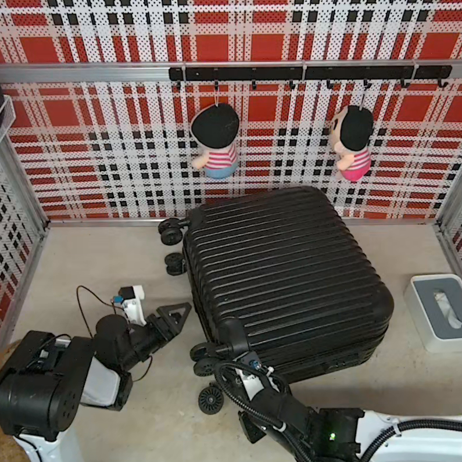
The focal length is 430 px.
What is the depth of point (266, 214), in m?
0.954
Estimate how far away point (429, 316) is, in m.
0.964
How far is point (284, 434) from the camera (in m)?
0.579
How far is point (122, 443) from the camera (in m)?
0.851
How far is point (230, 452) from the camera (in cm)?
83.9
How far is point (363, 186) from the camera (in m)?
1.221
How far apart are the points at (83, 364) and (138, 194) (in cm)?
75.8
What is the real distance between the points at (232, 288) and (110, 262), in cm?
46.5
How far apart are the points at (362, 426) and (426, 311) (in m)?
0.504
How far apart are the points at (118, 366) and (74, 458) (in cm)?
18.3
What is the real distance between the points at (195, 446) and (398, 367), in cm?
47.6
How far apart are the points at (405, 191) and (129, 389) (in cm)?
92.8
